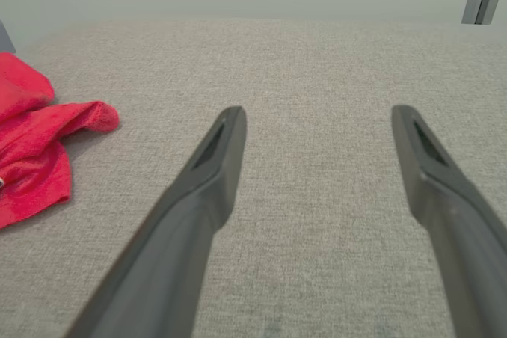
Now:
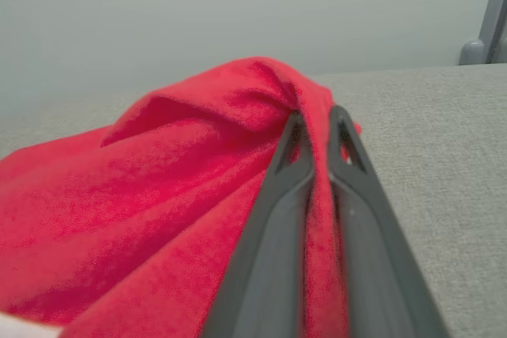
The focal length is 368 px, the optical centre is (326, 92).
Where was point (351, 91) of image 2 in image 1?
[340, 22]
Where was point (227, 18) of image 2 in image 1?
out of view
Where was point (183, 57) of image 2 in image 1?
[213, 14]
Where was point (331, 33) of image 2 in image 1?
[337, 5]
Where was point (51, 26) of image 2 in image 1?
out of view
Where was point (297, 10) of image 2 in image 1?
out of view
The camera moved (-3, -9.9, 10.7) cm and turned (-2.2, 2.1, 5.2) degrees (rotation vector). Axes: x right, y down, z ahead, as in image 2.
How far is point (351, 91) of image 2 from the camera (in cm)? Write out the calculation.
Match in image 1: (340, 22)
Lens distortion: small
Without the rotation = (340, 22) rotated by (2.2, -2.1, -5.2) degrees = (319, 7)
Disparity in y = 7 - 91 = -84 px
Pixels from centre = 7 - 92 = -85 px
Depth = (focal length * move down - pixels from centre * move ahead) / disparity = (368 * (-9.9) - (-85) * 10.7) / (-84) = (-3643.2 - (-909.5)) / (-84) = -2733.7 / (-84) = 32.5 cm
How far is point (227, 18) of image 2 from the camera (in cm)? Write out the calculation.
Match in image 1: out of view, so can't triangulate
Depth by eye ≈ 56.1 cm
